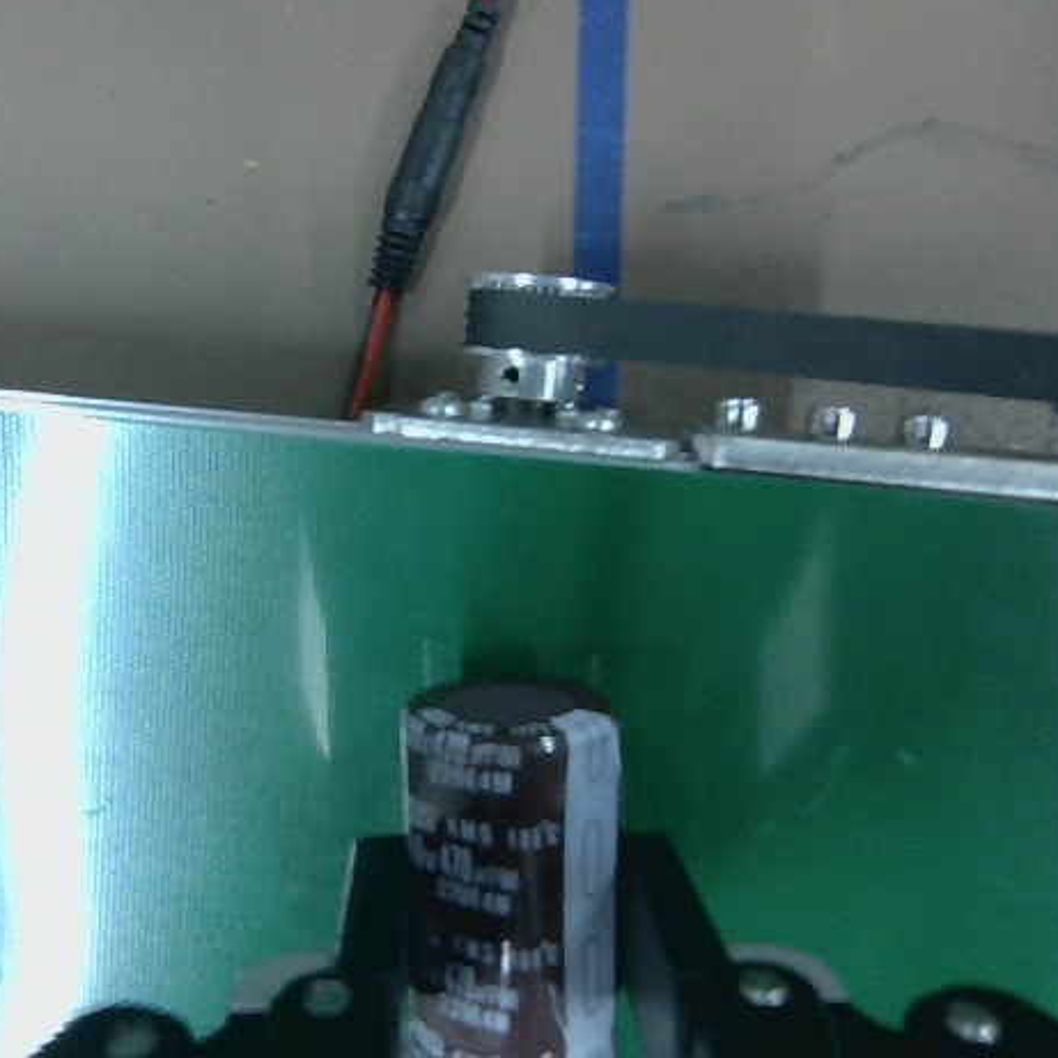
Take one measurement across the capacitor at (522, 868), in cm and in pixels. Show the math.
Actual span ≈ 2.7 cm
Endpoints: (409, 868), (613, 868)
Span in pixels = 613 − 409 = 204 px
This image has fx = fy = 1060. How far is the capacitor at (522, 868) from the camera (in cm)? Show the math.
Depth = focal length × actual span ÷ span in pixels = 1060 × 2.7 ÷ 204 = 14.0 cm
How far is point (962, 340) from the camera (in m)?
0.16
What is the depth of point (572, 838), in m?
0.14
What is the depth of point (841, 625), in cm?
16.2
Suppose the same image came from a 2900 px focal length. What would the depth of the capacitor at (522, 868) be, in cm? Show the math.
Depth = focal length × actual span ÷ span in pixels = 2900 × 2.7 ÷ 204 = 38.4 cm
